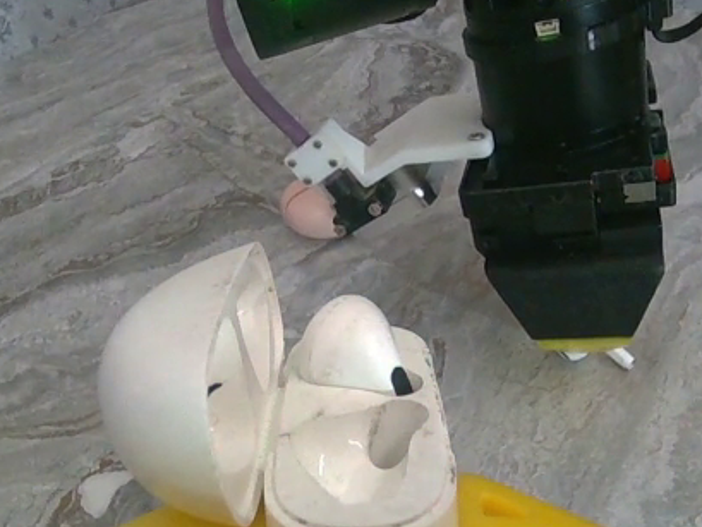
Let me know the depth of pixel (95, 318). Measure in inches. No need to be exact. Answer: approximately 13 in
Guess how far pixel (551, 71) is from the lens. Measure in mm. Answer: approximately 211 mm
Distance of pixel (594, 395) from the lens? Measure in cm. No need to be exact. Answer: approximately 28 cm
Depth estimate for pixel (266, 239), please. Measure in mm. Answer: approximately 378 mm
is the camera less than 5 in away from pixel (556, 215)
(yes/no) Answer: no
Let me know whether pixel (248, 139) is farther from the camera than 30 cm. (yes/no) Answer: yes
